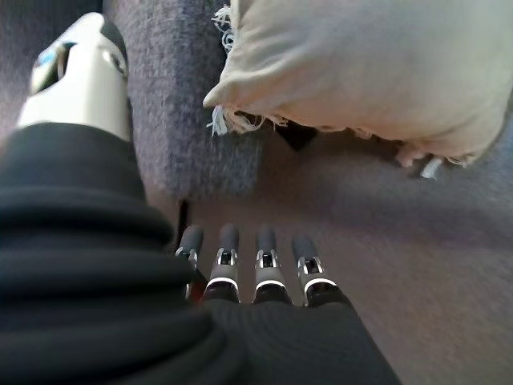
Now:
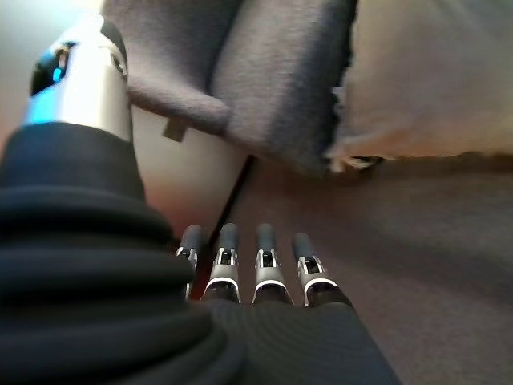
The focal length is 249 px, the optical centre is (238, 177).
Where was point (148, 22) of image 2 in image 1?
out of view
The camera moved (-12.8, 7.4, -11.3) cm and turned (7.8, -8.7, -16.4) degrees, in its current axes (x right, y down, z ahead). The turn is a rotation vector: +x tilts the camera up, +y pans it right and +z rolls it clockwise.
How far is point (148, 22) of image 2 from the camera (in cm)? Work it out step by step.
In image 1: out of view, so can't triangulate
Depth by eye ~ 77.7 cm
